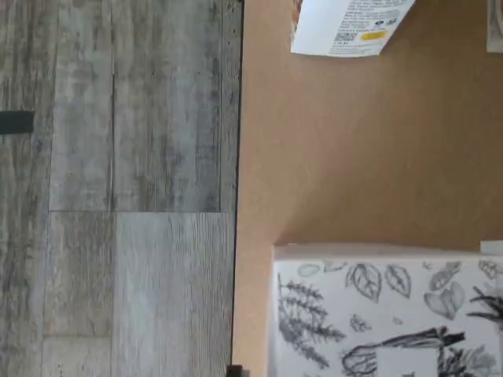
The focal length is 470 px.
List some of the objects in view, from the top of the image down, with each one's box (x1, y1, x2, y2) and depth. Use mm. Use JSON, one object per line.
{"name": "white box with leaf drawings", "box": [291, 0, 415, 57], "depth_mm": 265}
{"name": "white box with leaf drawings", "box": [268, 244, 503, 377], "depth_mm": 119}

